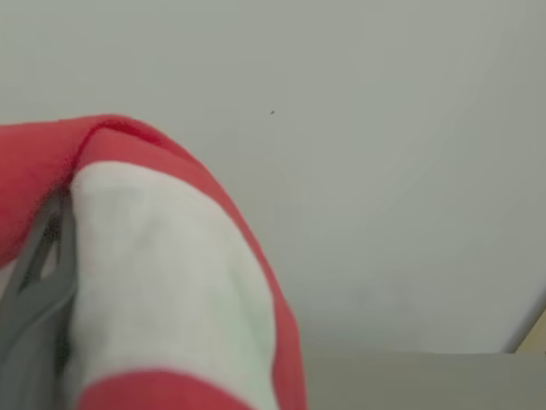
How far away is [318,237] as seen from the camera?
0.832 meters

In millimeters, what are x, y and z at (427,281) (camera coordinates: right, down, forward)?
(233, 120, 998)

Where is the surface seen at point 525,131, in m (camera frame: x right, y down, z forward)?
(0.356, -0.111, 0.943)

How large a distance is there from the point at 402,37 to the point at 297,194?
23.2cm

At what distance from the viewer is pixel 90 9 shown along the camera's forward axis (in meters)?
0.523

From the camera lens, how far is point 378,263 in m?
0.920

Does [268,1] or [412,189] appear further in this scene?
[412,189]

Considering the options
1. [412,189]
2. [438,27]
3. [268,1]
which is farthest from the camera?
[412,189]

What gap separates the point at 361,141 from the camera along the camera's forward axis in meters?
0.791

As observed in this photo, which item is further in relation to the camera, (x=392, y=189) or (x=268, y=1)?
(x=392, y=189)

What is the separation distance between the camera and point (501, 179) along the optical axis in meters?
0.969

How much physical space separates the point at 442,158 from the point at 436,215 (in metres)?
0.097

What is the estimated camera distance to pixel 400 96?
0.787 metres

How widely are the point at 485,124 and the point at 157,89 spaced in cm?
50.3

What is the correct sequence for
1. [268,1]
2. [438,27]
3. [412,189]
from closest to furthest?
1. [268,1]
2. [438,27]
3. [412,189]

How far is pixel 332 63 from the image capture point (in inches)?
27.93

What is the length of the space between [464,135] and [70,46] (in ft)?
1.910

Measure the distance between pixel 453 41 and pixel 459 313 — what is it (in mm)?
506

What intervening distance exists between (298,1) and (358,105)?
0.170 metres

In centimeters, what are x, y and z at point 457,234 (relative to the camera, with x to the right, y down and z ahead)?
(27.3, 4.4, 98.0)

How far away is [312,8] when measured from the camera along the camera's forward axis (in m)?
0.659

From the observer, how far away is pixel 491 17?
80.2cm
